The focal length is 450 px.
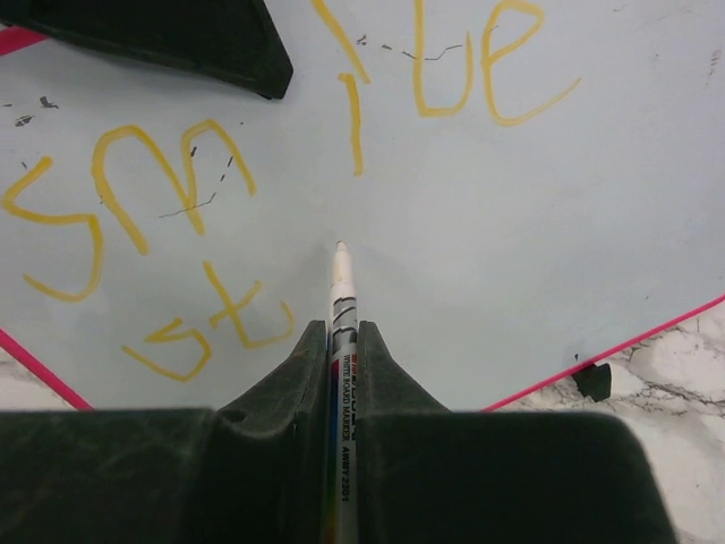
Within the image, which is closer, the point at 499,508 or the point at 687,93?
the point at 499,508

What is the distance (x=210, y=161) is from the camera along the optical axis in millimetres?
171

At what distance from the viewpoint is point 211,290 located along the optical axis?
201 mm

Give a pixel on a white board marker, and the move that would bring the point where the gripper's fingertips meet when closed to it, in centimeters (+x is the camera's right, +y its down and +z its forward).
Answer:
[342, 297], offset (-0.2, -1.2, 0.3)

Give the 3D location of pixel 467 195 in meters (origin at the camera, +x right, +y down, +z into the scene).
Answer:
(0.049, -0.038, 0.216)

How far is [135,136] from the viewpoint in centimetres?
15.9

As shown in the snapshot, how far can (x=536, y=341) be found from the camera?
0.972ft

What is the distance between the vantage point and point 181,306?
20.0 centimetres

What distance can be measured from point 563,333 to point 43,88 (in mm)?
304

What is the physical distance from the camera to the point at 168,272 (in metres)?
0.190

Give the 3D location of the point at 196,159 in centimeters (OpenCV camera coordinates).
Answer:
(-6.4, -4.4, 16.9)

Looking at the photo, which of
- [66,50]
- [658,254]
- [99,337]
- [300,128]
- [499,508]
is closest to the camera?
[499,508]

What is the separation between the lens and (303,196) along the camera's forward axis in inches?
7.49

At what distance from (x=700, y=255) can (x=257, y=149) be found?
298 millimetres

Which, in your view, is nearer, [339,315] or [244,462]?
[244,462]

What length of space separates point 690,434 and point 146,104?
1.346 feet

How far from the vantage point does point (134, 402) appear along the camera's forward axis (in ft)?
0.723

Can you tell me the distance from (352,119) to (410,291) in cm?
9.7
